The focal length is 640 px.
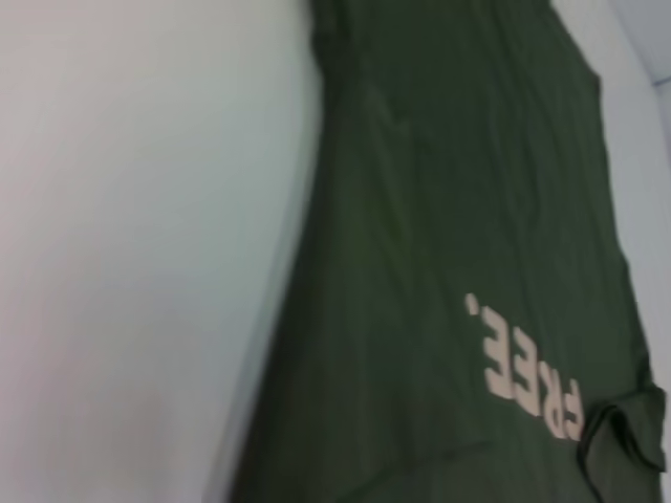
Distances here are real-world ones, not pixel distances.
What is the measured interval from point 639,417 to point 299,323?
424 millimetres

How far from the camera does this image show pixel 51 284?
0.180 metres

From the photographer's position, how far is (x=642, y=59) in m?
1.148

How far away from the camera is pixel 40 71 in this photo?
0.195m

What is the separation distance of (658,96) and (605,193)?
61.2 centimetres

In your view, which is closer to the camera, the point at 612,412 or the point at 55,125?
the point at 55,125

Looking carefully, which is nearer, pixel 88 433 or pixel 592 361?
pixel 88 433

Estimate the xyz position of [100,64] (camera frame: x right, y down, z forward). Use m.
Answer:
(-0.076, -0.063, 0.213)

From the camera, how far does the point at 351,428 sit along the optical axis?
258 mm

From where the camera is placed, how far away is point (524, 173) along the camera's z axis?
1.680 ft

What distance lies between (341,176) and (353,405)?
0.103m

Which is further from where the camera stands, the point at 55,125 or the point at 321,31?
the point at 321,31

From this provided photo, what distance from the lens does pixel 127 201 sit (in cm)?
20.7

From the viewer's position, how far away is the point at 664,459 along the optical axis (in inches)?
22.77

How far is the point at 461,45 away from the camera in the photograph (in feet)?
1.570

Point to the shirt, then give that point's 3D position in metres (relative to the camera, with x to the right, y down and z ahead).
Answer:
(451, 210), at (0.074, -0.028, 0.387)

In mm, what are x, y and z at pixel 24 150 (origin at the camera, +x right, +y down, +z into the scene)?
(-87, -30, 184)

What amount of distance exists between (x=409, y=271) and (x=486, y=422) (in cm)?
10.0
